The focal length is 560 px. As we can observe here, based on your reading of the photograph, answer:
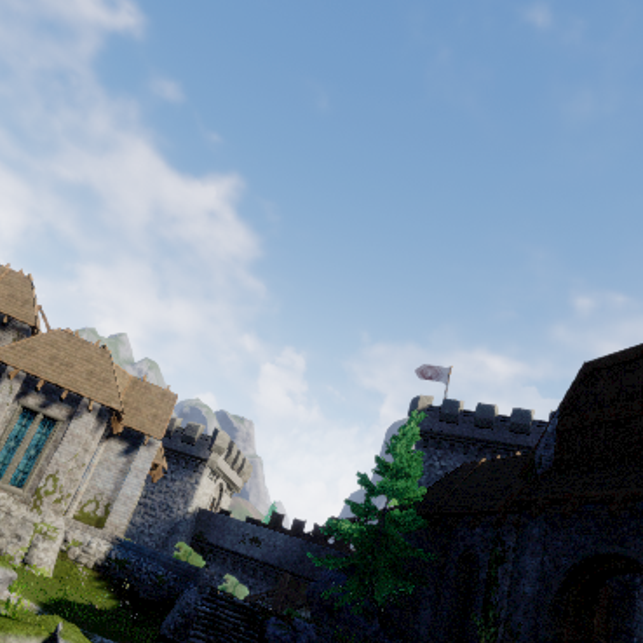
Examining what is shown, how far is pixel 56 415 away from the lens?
25.5 meters

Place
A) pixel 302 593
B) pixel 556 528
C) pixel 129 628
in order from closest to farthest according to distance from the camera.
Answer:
pixel 556 528 → pixel 129 628 → pixel 302 593

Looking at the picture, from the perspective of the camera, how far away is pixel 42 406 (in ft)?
83.6

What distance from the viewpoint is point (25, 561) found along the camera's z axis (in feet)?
74.3

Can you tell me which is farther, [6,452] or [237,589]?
[237,589]

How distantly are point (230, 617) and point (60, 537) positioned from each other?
9675mm

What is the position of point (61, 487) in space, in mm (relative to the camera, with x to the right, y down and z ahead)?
(-12195, 7732, 24693)

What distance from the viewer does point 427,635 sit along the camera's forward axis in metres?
22.2

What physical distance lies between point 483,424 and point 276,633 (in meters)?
29.7

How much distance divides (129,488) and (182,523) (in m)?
20.9

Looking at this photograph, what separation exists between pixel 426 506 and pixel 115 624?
46.9 feet

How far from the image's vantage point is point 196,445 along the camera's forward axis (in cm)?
5029

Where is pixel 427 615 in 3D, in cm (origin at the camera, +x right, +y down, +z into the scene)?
(403, 1166, 2265)

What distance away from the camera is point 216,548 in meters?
47.2

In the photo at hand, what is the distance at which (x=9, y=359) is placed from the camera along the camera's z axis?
2524 cm

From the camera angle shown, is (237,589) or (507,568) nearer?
(507,568)

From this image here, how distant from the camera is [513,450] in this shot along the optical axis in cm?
4238

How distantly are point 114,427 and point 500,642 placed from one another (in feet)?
66.0

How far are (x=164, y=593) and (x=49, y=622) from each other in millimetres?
10894

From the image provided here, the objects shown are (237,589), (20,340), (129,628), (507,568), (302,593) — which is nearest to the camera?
(129,628)

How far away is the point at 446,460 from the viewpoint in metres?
43.9

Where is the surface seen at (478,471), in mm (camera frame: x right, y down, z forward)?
(6882, 6796, 26213)
